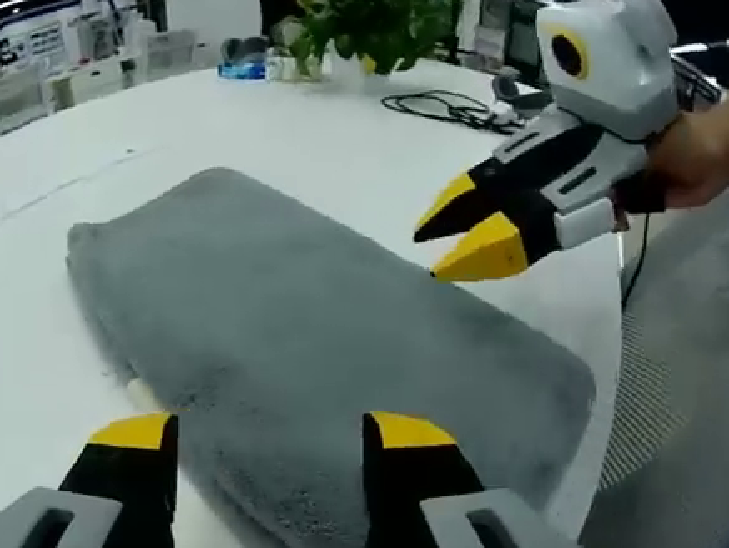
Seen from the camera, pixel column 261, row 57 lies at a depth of 76.8 cm.
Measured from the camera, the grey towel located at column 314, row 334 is 18.9 cm away.
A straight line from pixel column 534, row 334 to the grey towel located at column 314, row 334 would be 14.1 cm long.
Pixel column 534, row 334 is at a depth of 21.0 cm.
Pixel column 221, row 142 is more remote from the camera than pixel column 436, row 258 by 14.3 cm.
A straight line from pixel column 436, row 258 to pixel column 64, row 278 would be 29.8 cm long.
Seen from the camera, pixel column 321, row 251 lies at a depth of 24.7 cm.
